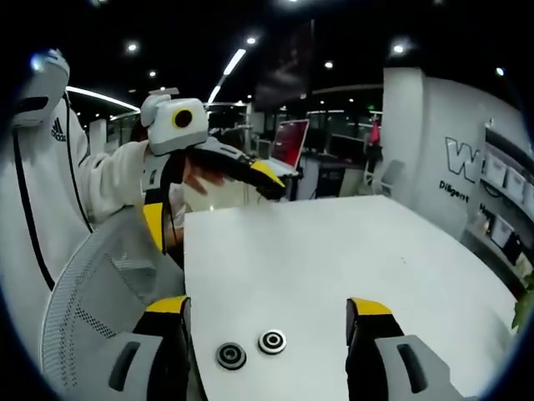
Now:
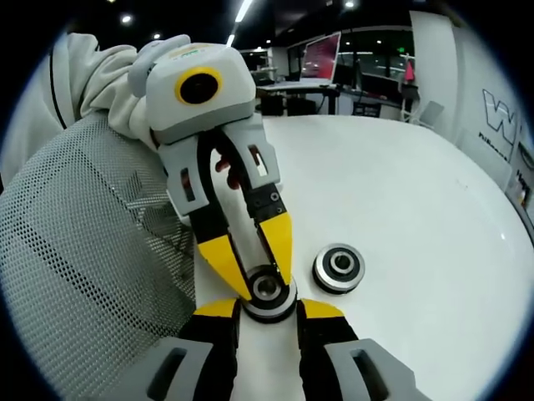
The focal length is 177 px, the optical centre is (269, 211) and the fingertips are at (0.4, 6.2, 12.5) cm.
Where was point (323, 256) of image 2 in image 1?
[262, 337]
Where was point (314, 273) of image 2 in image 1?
[258, 344]
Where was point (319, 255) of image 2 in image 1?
[260, 336]
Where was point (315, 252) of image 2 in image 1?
[260, 333]
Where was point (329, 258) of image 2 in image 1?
[265, 337]
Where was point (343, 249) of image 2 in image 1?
[273, 332]
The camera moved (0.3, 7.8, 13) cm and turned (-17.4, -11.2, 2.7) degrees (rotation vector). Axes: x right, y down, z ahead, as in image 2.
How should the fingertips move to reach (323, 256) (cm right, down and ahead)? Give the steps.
In image 1: (262, 337)
Lens distortion: too large to triangulate
Depth by eye ≈ 13.2 cm
Right of the camera ≈ 4.3 cm
Down from the camera ≈ 3.6 cm
From the fingertips = (right, down, depth) − fingertips = (4.3, 3.6, 13.2) − (0.4, 6.2, 12.5) = (3.9, -2.6, 0.7) cm
Between the fingers? no
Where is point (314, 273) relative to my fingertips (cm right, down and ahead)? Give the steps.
In image 1: (258, 344)
Lens distortion: too large to triangulate
Depth by eye ≈ 13.3 cm
Right of the camera ≈ 3.6 cm
Down from the camera ≈ 5.0 cm
From the fingertips = (right, down, depth) − fingertips = (3.6, 5.0, 13.3) − (0.4, 6.2, 12.5) = (3.2, -1.2, 0.8) cm
Between the fingers? maybe
